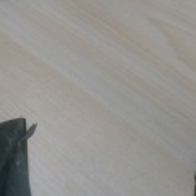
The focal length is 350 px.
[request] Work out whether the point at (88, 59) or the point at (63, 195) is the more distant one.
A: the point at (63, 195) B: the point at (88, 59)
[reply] B
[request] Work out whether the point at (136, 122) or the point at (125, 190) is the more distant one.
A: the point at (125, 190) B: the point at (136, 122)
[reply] B
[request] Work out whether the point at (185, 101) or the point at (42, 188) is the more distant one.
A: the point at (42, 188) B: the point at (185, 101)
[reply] B
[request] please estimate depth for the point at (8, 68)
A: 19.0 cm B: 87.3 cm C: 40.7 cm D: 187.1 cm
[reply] A
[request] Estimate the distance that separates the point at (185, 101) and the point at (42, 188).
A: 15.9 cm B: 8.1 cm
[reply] B
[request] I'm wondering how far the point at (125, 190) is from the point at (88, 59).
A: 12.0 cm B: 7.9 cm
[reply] B
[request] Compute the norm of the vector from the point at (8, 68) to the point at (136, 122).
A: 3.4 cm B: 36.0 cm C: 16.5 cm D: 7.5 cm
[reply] D
